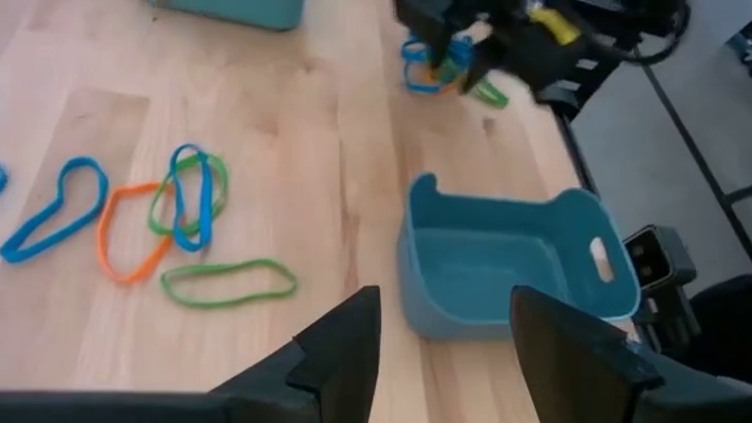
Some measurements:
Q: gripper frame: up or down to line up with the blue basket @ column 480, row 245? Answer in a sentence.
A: To aim directly at the blue basket @ column 480, row 245, the end effector must shift, in its own frame, down.
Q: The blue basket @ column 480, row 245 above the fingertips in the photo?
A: Yes.
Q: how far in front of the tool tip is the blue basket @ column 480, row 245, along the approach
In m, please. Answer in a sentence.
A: Projected onto the approach axis, the distance from the fingertips to the blue basket @ column 480, row 245 comes to 0.209 m.
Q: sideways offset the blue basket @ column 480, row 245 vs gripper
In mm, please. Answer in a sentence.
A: Taken left-right from the claw, the blue basket @ column 480, row 245 is located 45 mm to the right.
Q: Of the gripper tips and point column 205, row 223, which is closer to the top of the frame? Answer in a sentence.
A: Point column 205, row 223 is nearer the top of the frame than the gripper tips.
